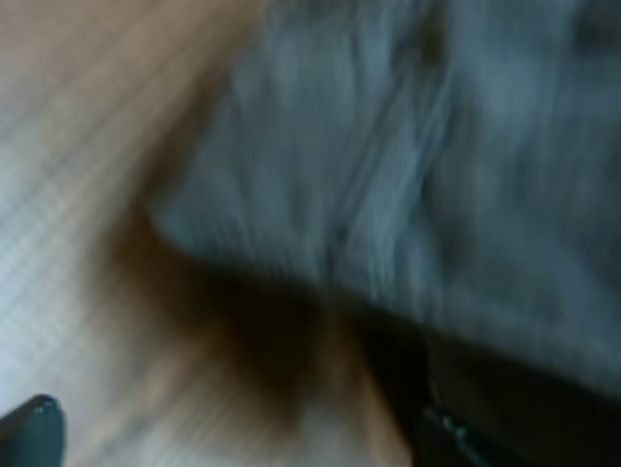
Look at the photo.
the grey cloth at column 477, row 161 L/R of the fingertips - Right.
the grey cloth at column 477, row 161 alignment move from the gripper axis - 5.7 cm to the right, then 3.4 cm up.
